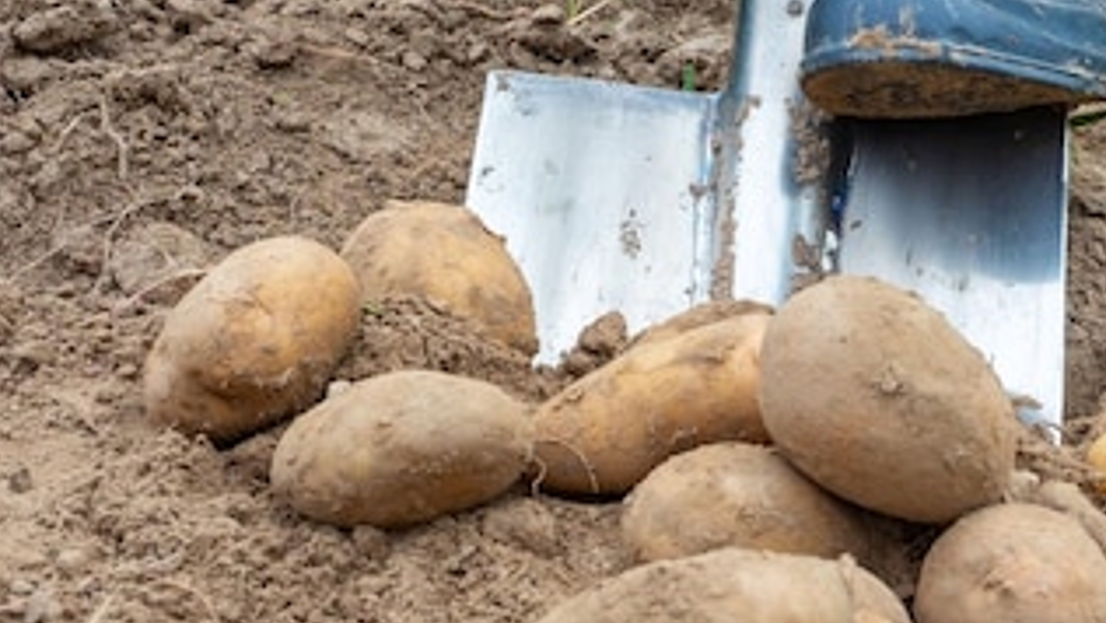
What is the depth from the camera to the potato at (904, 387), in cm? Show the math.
Edges: (759, 407), (1013, 407)
Real size across the line of sight ≈ 7.0 cm
Apparent size = 1013 - 759 = 254 px
Focal length ≈ 1790 px
Distance from the camera = focal length * real size / apparent size = 1790 * 7.0 / 254 = 49.3 cm
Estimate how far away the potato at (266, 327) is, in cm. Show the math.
Edges: (152, 341), (354, 341)
Real size across the line of sight ≈ 6.4 cm
Apparent size = 354 - 152 = 202 px
Distance from the camera = focal length * real size / apparent size = 1790 * 6.4 / 202 = 56.7 cm
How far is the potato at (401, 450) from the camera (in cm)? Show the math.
Edges: (272, 453), (533, 453)
Real size across the line of sight ≈ 7.7 cm
Apparent size = 533 - 272 = 261 px
Distance from the camera = focal length * real size / apparent size = 1790 * 7.7 / 261 = 52.8 cm
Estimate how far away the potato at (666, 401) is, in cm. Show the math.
Edges: (533, 451), (758, 364)
Real size across the line of sight ≈ 7.3 cm
Apparent size = sqrt((758 - 533)^2 + (451 - 364)^2) = 241 px
Distance from the camera = focal length * real size / apparent size = 1790 * 7.3 / 241 = 54.2 cm
